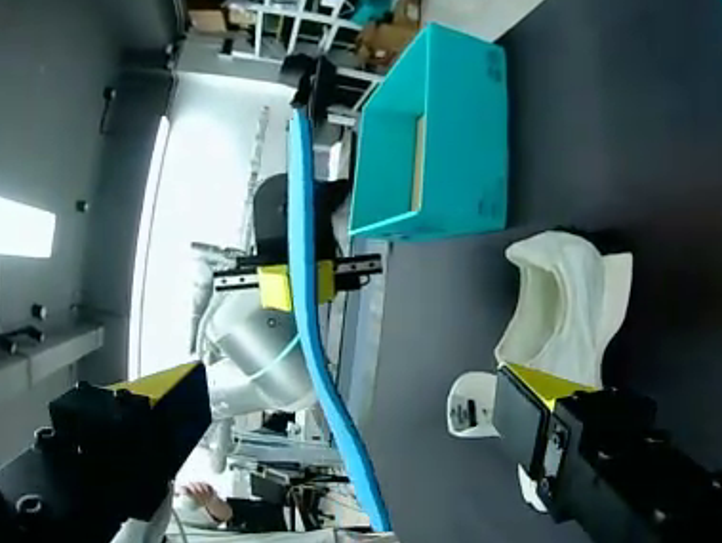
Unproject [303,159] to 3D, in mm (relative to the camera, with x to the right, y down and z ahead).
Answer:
(-26, -51, 177)

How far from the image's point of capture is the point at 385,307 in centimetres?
100.5

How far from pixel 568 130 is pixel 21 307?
14.316ft

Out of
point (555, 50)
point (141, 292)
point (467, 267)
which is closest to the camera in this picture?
point (555, 50)

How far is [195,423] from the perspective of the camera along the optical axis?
0.310 ft

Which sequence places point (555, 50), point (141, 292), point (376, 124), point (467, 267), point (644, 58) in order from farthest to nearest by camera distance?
point (141, 292)
point (376, 124)
point (467, 267)
point (555, 50)
point (644, 58)

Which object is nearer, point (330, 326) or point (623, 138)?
point (623, 138)

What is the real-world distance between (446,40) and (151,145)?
4903 mm

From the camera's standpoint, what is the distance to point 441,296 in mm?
721

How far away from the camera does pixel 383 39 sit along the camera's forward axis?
10.828 ft

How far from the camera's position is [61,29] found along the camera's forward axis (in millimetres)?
2474

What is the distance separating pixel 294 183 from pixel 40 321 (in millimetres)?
4590

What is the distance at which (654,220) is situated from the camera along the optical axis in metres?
0.300

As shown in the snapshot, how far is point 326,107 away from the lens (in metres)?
3.422

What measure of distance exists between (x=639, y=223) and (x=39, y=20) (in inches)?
159.16

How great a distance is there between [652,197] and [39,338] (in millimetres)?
4284

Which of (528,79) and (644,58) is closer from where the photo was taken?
(644,58)

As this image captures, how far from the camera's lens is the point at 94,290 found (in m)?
4.296

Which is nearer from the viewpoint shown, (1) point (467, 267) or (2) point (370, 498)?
(2) point (370, 498)

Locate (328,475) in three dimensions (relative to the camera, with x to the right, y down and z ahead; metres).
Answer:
(-0.211, 1.395, 2.475)

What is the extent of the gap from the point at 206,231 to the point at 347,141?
3.476m

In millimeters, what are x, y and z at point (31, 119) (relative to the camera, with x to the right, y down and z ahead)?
(-3021, -1276, 2531)

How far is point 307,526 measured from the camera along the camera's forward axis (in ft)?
5.775
